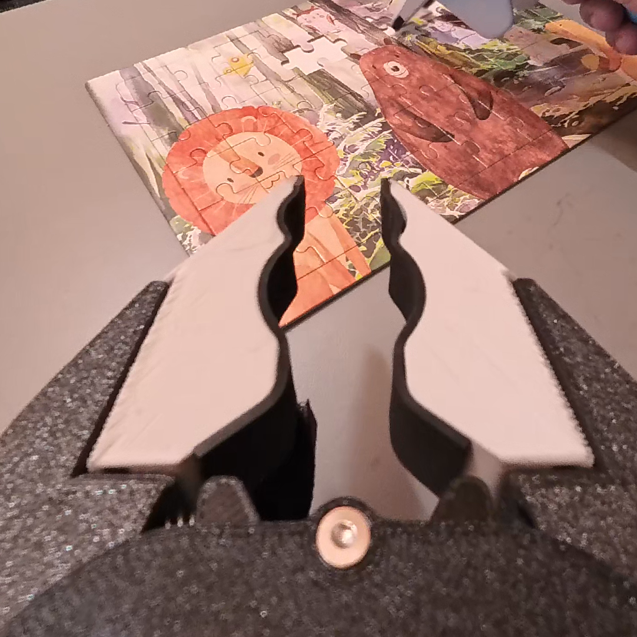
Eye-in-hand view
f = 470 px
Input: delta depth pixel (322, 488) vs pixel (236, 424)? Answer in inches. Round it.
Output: 4
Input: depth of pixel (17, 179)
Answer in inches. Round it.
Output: 10
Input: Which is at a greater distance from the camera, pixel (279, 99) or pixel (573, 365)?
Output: pixel (279, 99)
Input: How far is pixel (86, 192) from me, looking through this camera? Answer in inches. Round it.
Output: 10
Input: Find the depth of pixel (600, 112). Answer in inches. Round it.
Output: 10
